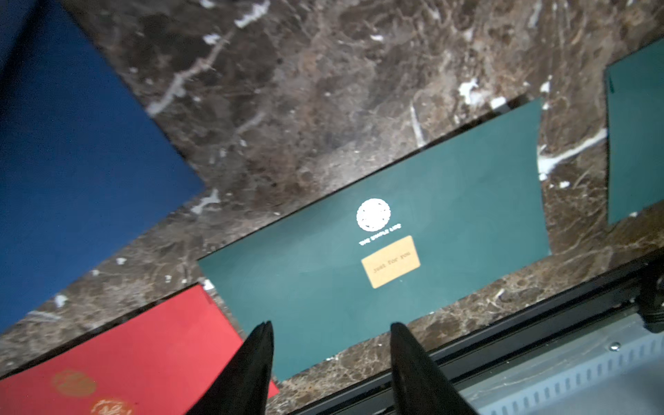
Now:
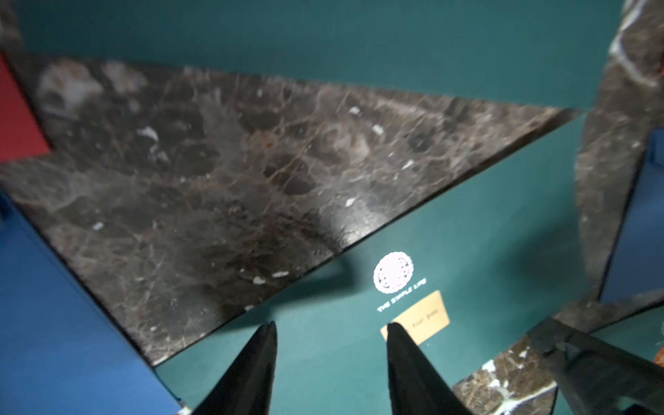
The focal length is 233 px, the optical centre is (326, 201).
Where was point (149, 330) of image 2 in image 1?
[130, 69]
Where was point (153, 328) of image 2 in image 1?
[133, 68]
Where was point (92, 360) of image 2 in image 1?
[96, 102]
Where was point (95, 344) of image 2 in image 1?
[92, 84]
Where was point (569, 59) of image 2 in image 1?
out of view
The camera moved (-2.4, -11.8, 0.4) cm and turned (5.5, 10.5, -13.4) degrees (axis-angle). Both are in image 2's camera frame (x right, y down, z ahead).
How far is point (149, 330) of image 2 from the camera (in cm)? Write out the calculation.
In image 1: (130, 69)
Lens distortion: small, but non-square pixels can throw off triangulation
Estimated depth ≈ 9.4 cm
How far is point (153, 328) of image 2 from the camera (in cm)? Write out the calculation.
In image 1: (133, 68)
Lens distortion: small, but non-square pixels can throw off triangulation
Estimated depth ≈ 9.4 cm
